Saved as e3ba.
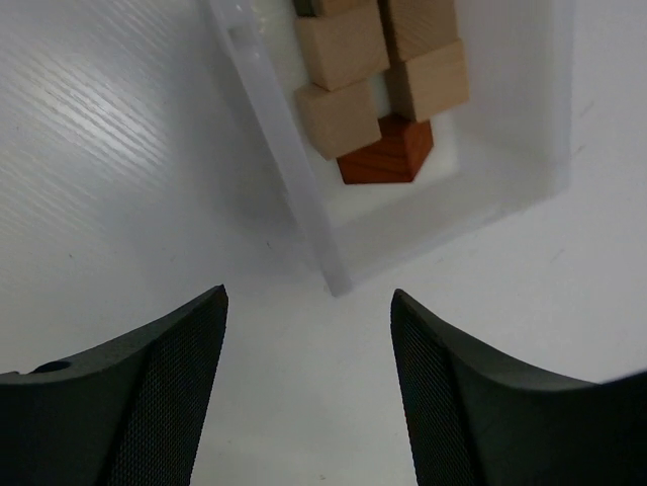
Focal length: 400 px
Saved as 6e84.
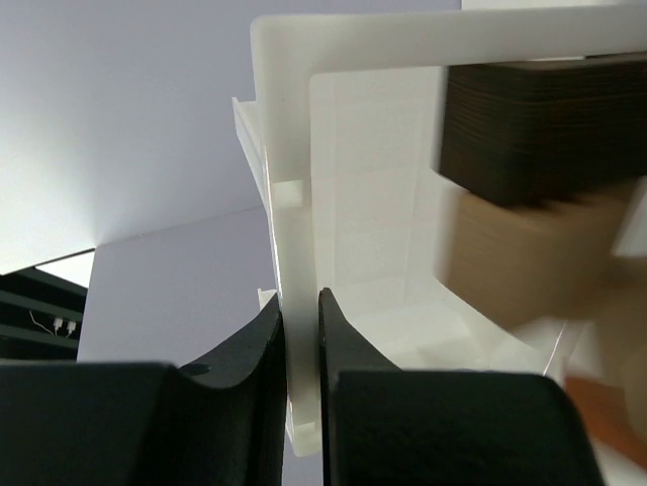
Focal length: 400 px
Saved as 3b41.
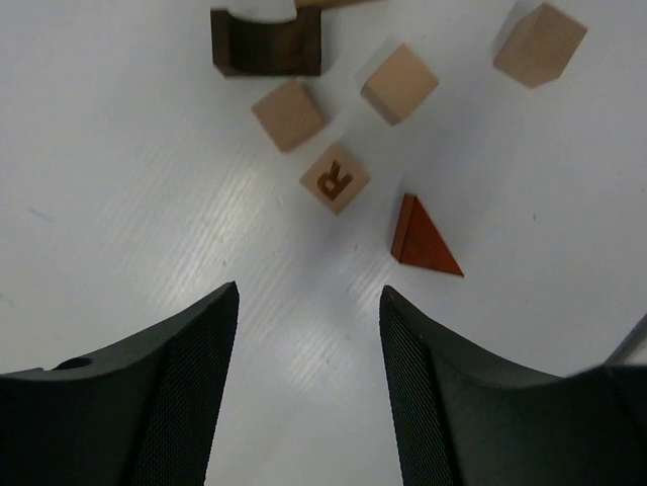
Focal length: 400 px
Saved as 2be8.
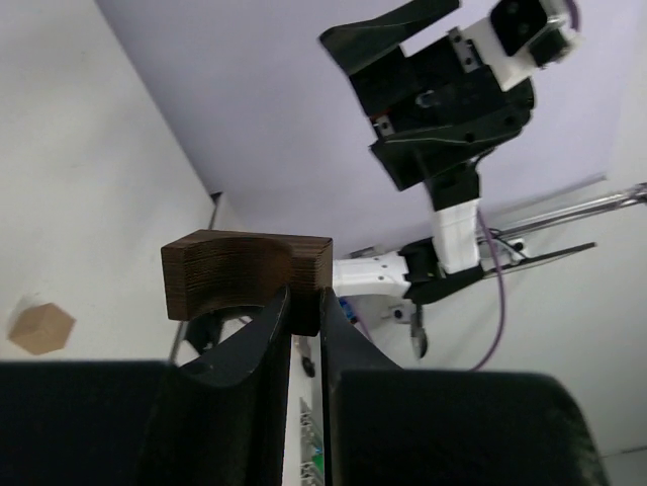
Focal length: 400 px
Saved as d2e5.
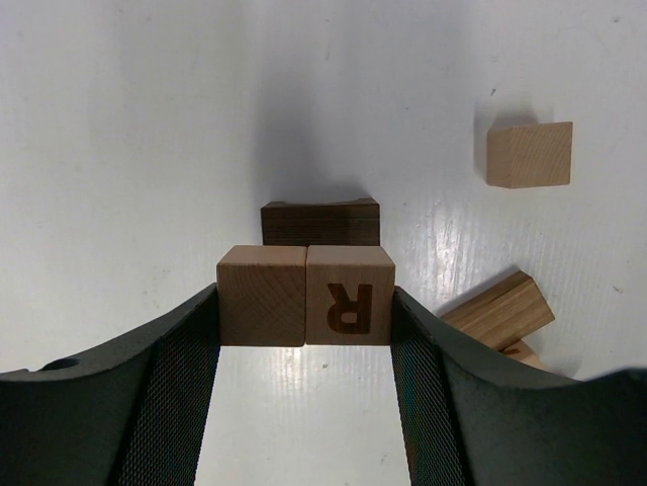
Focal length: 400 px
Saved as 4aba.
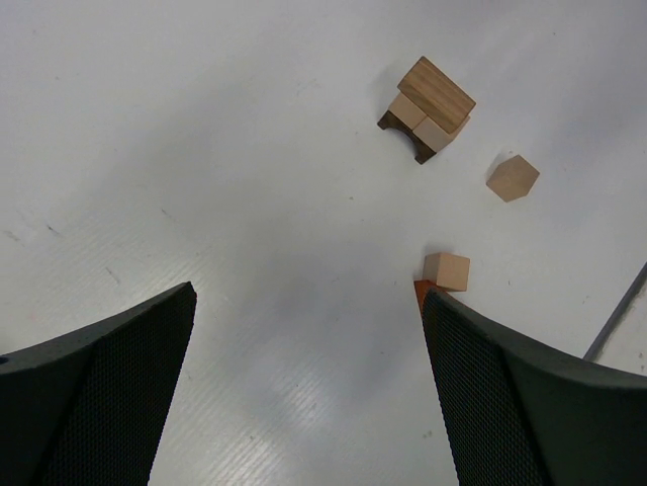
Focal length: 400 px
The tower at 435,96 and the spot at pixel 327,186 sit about 11.8 cm from each other.
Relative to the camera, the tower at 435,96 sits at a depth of 31.5 cm.
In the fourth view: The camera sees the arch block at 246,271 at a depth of 16.8 cm.
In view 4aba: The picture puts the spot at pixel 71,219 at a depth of 31.3 cm.
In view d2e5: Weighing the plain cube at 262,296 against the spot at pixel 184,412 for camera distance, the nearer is the spot at pixel 184,412.
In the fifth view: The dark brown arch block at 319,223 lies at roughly 19.8 cm from the camera.
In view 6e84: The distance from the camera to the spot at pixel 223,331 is 72.3 cm.
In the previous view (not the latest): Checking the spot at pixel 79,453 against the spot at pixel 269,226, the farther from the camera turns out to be the spot at pixel 269,226.
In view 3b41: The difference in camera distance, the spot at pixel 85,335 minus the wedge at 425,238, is 3.7 cm.
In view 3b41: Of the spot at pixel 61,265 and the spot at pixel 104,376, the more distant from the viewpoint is the spot at pixel 61,265.
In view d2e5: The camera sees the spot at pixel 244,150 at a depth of 21.9 cm.
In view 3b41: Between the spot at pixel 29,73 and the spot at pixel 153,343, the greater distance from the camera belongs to the spot at pixel 29,73.
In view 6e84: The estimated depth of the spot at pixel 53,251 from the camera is 76.8 cm.
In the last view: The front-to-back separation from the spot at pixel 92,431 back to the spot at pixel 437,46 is 32.5 cm.
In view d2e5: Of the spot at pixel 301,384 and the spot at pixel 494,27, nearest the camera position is the spot at pixel 494,27.
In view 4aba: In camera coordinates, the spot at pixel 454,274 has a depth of 34.5 cm.
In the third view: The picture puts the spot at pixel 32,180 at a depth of 25.4 cm.
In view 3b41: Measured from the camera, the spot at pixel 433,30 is 24.0 cm away.
